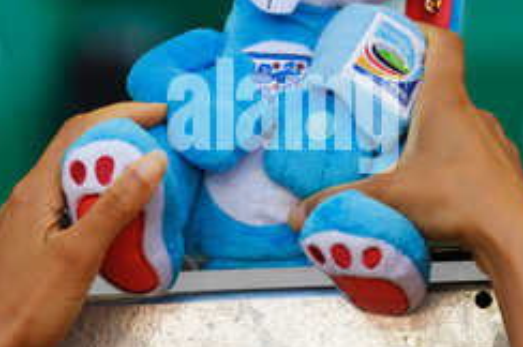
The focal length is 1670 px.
How far apart are the spot at [99, 326] and the spot at [61, 202] in real space, point to point?
[A] 7.4 cm [B] 3.4 cm
[A]
camera to the blue plush mascot toy at [294, 63] distance pls
[A] 82.0 cm [B] 53.3 cm
[A]
Compute the norm of the vector from the spot at [294, 48] to the blue plush mascot toy at [294, 63].
1.0 cm
